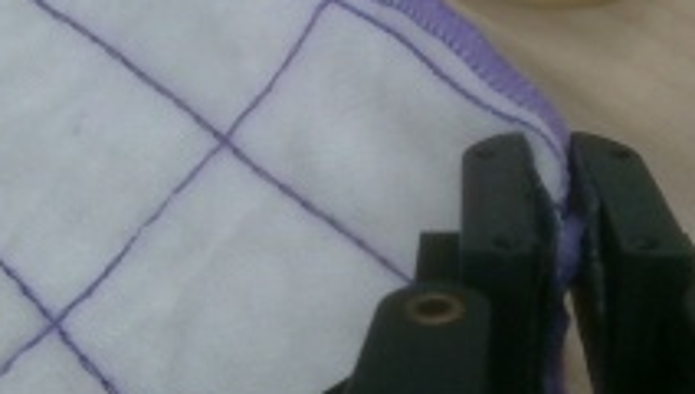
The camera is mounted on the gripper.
**Question:** Is the gap between the camera and pixel column 24, row 277 smaller than 7 centimetres?
**Answer:** Nope.

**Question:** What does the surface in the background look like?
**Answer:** A light tan, wood-like surface

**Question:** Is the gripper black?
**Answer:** Yes, it's black.

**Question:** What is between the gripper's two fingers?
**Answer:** The edge of a white cloth with purple stitching is between the fingers.

